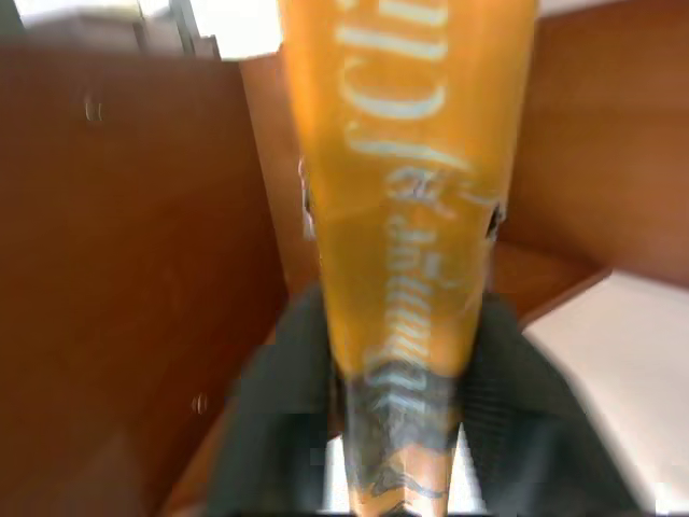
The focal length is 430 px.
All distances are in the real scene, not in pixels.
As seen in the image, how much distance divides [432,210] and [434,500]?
0.218 ft

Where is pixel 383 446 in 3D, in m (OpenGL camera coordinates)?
(0.007, -0.034, -0.078)

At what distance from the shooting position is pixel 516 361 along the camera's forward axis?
66 millimetres

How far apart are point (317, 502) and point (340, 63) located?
6.1 cm

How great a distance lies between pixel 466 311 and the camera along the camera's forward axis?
62 millimetres

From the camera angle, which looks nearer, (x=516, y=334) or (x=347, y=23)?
(x=347, y=23)

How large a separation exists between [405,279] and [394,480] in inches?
1.98

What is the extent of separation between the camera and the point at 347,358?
2.57 inches

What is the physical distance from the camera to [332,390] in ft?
0.217

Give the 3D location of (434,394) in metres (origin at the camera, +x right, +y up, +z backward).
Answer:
(0.015, -0.022, -0.069)

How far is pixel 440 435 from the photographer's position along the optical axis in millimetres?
75

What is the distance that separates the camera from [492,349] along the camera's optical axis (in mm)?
68

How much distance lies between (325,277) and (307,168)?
1.6 centimetres

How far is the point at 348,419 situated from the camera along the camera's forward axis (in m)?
0.074

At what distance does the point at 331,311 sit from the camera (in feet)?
0.208

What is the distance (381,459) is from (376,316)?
36mm

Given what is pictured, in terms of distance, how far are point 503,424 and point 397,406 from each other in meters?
0.017

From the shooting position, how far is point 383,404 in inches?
2.77

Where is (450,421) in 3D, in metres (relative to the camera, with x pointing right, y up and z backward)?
(0.018, -0.028, -0.073)
